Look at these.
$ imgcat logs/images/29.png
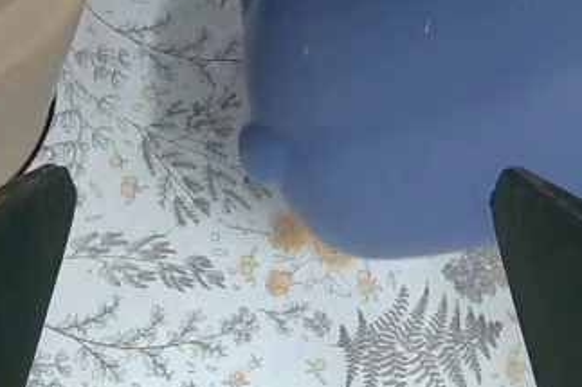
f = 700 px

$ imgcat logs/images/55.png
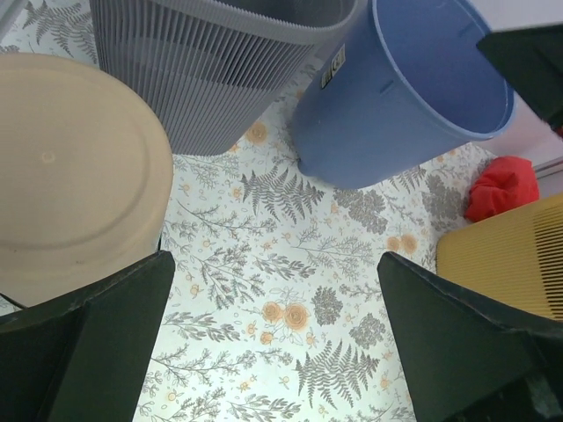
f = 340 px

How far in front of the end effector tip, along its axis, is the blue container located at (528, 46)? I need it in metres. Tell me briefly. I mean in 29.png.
Looks like 0.135 m.

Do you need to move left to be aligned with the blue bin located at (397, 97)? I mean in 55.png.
no

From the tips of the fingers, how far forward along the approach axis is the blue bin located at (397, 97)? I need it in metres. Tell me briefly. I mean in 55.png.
0.261 m or so.

